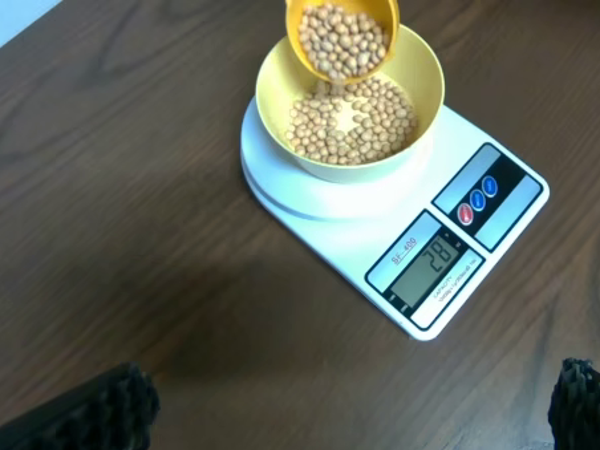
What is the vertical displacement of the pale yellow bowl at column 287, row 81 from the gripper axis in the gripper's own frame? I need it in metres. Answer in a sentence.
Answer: Go 0.039 metres up.
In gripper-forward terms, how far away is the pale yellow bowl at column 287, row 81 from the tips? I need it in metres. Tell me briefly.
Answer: Roughly 0.245 metres ahead of the tips.
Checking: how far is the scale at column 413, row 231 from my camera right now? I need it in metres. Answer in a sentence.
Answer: It's 0.300 metres away.
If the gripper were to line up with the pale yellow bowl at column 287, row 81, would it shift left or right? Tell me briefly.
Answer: Going by the photo, left.
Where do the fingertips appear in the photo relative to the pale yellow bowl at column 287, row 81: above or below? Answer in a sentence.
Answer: In the photo, the fingertips are below the pale yellow bowl at column 287, row 81.
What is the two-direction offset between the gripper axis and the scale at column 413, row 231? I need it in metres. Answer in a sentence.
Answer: The gripper should go 0.040 metres right and 0.055 metres down.
